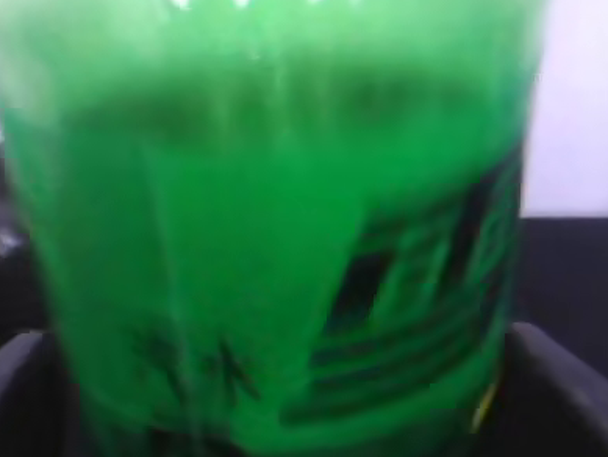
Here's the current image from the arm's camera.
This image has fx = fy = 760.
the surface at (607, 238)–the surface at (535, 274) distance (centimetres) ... 5
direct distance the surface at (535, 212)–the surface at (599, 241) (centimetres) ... 4
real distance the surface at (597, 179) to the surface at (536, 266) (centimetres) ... 8
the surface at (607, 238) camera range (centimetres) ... 37
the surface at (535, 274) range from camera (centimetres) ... 34
